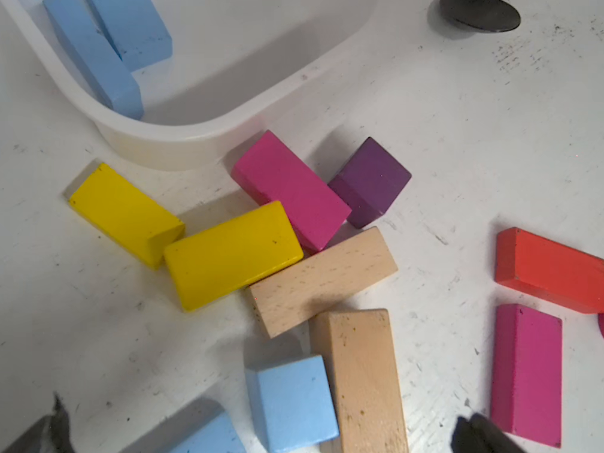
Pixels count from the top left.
- the purple block at (x=372, y=178) breadth: 0.029 meters
- Euclidean distance the purple block at (x=372, y=178) to the plain wooden block at (x=352, y=338): 0.073 meters
